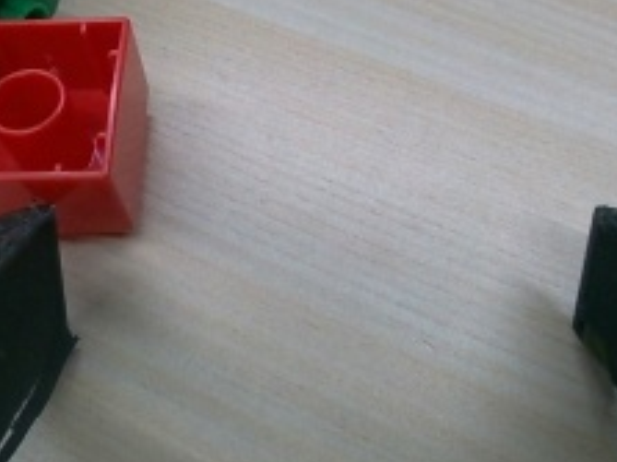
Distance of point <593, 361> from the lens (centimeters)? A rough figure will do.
10 cm
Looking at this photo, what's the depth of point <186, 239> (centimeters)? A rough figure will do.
11 cm
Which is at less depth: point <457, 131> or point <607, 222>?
Point <607, 222>
